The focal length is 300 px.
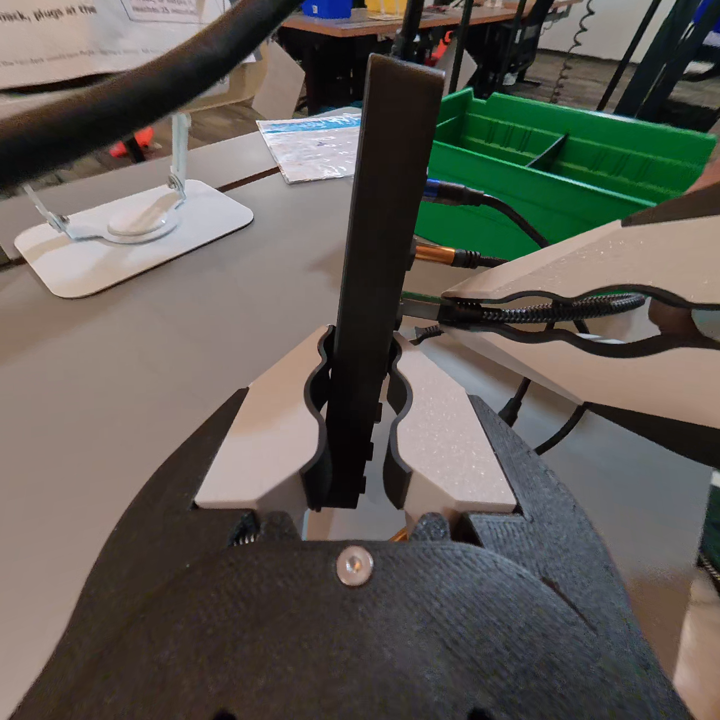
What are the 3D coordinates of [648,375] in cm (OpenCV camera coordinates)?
(9.6, 0.5, 10.1)

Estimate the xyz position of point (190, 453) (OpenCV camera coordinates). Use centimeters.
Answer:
(-4.2, 2.3, 7.4)

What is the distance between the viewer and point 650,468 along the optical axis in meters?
0.205

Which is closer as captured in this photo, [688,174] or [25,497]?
[25,497]

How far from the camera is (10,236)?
35.0 centimetres

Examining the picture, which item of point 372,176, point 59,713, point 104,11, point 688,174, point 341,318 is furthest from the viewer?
point 688,174

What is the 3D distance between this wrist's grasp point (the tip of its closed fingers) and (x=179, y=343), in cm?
18.8

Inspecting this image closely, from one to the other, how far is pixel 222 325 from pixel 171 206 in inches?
8.97

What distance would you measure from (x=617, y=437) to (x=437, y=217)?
26.4cm

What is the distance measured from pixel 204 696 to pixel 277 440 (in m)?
0.045

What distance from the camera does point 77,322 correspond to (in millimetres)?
271

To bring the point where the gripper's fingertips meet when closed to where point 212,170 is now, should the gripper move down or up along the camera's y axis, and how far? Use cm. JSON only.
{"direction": "up", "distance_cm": 28.1}

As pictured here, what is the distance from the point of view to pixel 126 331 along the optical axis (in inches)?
10.50

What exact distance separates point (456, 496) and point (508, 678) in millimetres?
28

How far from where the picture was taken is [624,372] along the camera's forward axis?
10.4cm

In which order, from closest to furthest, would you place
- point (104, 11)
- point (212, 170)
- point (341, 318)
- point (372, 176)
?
point (372, 176)
point (341, 318)
point (104, 11)
point (212, 170)

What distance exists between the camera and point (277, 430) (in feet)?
0.264

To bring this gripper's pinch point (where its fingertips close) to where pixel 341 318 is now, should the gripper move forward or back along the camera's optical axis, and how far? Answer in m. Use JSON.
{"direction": "back", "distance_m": 0.051}

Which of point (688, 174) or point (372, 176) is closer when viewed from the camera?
point (372, 176)

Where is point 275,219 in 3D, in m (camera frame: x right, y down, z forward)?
(-0.109, -0.179, 0.386)

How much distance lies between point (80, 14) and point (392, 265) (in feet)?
0.982

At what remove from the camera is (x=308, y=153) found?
0.515 m

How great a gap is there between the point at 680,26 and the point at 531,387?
5.270ft

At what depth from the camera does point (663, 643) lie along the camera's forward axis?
5.96 inches

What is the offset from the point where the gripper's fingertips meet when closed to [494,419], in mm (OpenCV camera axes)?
(38, 31, -68)

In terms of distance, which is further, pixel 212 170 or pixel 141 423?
pixel 212 170

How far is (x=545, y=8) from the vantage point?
2519mm
